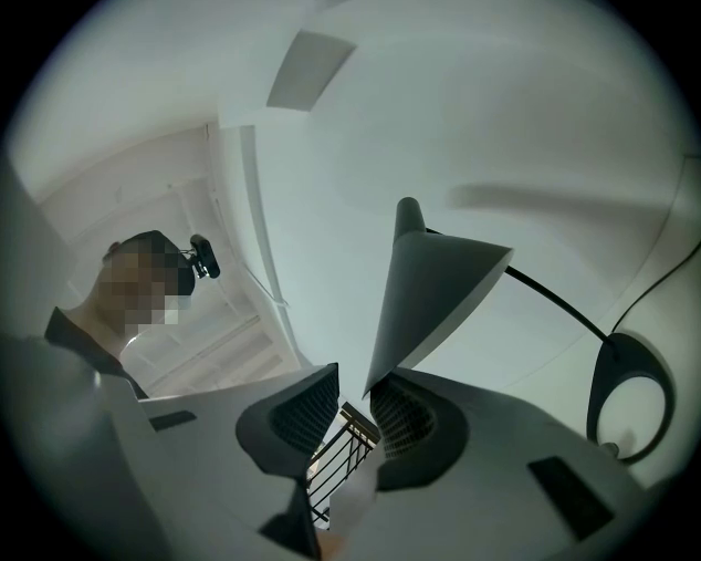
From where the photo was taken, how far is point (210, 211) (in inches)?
51.25

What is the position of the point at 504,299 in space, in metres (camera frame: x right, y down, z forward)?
(0.314, 0.038, 0.264)

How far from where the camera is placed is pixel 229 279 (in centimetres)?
184.7

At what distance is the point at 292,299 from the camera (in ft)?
3.678

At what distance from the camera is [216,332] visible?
2183 millimetres

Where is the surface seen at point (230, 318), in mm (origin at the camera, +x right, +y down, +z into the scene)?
(-1885, 586, 2288)

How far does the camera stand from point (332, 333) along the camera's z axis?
0.938 meters

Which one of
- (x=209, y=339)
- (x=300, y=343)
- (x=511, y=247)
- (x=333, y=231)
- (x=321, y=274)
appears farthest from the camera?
(x=209, y=339)

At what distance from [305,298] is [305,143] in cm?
75.0

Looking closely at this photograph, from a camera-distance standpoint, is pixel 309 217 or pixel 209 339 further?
pixel 209 339

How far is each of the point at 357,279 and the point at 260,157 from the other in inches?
28.10

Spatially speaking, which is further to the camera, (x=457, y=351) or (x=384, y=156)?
(x=457, y=351)

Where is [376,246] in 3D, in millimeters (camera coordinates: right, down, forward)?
(69, -92, 438)

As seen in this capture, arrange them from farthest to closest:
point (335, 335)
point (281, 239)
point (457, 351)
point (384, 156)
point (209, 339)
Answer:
point (209, 339) > point (335, 335) > point (281, 239) > point (457, 351) > point (384, 156)

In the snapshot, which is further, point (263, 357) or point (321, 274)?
point (263, 357)

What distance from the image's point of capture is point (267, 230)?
898 millimetres

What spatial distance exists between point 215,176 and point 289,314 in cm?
135.3

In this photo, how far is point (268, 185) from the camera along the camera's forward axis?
67.2 cm

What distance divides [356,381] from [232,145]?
1.629 metres

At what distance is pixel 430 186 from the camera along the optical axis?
0.277m

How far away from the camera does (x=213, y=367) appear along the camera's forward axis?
234.7cm

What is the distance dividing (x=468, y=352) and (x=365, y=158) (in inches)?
21.98

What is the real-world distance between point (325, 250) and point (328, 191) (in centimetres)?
21.2
